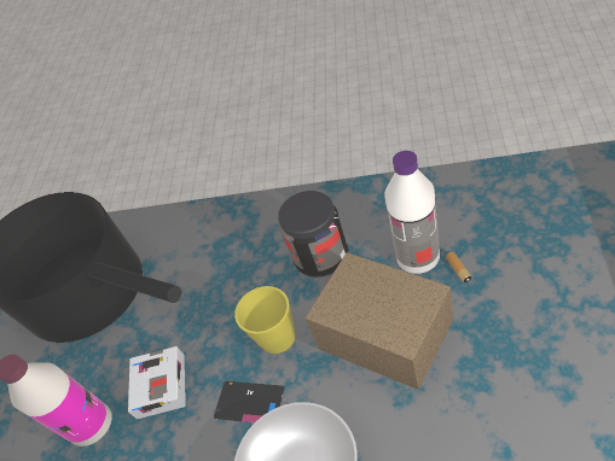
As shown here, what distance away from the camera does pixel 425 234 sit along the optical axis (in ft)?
2.579

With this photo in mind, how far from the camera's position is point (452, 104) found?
2302 mm

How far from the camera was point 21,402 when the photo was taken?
0.705m

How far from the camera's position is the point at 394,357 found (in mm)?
694

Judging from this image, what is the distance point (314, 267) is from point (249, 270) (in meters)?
0.118

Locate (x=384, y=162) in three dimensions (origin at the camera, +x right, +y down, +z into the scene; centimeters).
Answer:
(28.3, -24.9, 218.6)

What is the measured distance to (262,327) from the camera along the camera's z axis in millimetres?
839

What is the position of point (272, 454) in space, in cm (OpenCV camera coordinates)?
(-4.3, 27.5, 72.1)

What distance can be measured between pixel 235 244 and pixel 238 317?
0.205 m

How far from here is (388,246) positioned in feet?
2.924

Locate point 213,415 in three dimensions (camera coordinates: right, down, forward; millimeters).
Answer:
(-123, 243, 781)

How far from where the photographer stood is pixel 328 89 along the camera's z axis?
2.527 meters

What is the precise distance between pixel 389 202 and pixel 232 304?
29.1 centimetres

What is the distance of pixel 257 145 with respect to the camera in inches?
94.54

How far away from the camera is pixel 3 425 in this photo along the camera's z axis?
84.9cm
